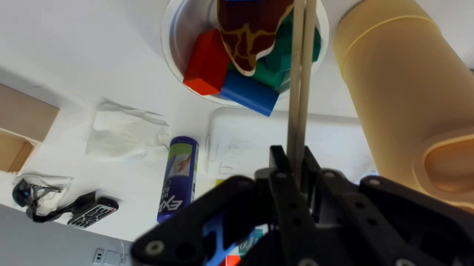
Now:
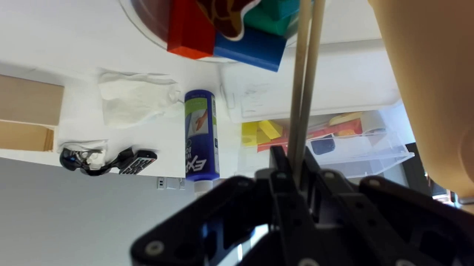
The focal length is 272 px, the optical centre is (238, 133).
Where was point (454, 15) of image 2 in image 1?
[402, 83]
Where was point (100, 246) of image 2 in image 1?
out of view
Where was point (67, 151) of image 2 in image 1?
[24, 183]
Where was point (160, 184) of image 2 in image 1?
[98, 258]
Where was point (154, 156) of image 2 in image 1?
[115, 206]
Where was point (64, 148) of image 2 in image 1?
[23, 179]
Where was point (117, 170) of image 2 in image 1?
[68, 217]
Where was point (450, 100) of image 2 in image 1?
[402, 137]
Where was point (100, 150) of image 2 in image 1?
[60, 189]
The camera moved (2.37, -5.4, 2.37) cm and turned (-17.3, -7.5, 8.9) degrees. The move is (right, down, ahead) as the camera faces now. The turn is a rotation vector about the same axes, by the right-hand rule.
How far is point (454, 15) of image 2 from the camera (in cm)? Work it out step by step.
Same point in image 1: (402, 83)
Lens distortion: small
Without the rotation = (402, 83) rotated by (17.3, 7.5, -8.9) degrees = (463, -56)
Disparity in y = -56 - 15 = -71 px
Pixels from centre = -56 - 133 = -189 px
Depth = (focal length × move down - pixels from centre × move ahead) / disparity = (272 × (-5.4) - (-189) × 2.37) / (-71) = (-1468.8 - (-447.93)) / (-71) = -1020.87 / (-71) = 14.4 cm
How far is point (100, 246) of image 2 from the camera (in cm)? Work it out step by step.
Same point in image 1: out of view, so can't triangulate
Depth by eye ≈ 228.3 cm
